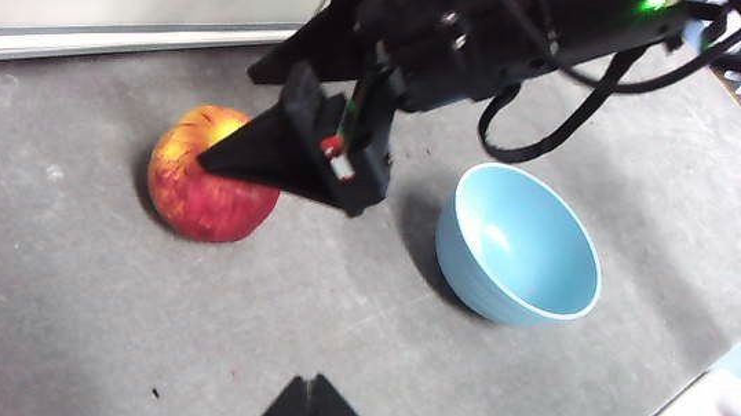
forward gap from the jaw tips along the gripper's pointing direction to the blue bowl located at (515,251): 34.9 centimeters
L/R of the blue bowl w.r.t. gripper: right
sideways move to the apple: 5.5 centimeters to the left
the apple forward distance from tips along the gripper's pointing direction: 21.4 centimeters
